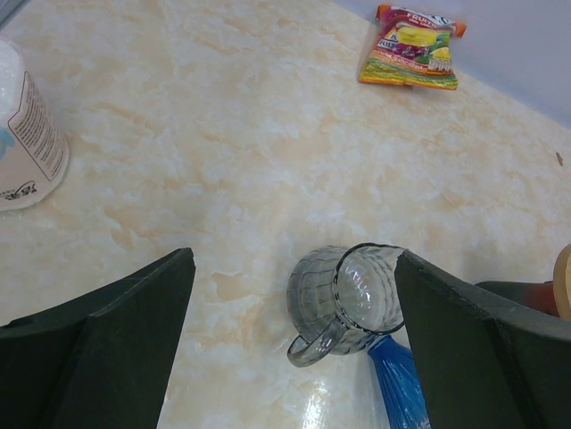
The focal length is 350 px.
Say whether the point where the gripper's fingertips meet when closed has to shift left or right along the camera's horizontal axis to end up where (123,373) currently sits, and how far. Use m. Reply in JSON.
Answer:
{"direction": "left", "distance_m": 0.045}

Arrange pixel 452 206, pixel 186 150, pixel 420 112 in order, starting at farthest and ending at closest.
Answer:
1. pixel 420 112
2. pixel 452 206
3. pixel 186 150

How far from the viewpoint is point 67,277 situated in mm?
310

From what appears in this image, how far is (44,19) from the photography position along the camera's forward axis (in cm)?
38.7

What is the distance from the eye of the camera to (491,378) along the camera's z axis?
0.076 metres

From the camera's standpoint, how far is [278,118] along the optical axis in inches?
17.08

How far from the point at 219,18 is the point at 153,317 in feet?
1.508

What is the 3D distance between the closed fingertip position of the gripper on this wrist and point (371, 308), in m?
0.165

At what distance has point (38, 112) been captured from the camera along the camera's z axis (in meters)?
0.272

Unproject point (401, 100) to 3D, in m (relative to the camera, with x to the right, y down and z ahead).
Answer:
(0.162, -0.167, 0.506)

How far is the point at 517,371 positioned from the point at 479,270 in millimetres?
430

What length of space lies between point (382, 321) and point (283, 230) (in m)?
0.148

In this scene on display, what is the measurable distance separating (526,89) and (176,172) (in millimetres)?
589

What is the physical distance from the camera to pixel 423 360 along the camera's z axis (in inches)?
4.56

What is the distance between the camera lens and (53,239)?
317 mm

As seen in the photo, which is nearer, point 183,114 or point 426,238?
point 183,114

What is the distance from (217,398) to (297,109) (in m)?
0.337

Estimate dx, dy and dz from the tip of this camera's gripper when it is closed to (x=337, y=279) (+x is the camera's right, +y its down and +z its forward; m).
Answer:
(0.038, 0.033, 0.135)

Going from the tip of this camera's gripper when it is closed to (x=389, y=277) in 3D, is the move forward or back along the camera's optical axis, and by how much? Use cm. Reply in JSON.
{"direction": "forward", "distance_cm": 15.8}

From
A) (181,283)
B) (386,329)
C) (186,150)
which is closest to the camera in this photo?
(181,283)

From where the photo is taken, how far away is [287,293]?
351 millimetres

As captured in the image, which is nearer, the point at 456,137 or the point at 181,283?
the point at 181,283

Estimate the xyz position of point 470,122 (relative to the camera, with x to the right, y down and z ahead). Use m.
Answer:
(0.279, -0.142, 0.534)

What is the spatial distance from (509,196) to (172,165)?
46.8 centimetres

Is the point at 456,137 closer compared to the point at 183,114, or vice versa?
the point at 183,114

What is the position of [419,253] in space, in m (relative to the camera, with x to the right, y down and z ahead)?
(0.160, 0.047, 0.428)

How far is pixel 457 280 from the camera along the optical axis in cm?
10.8
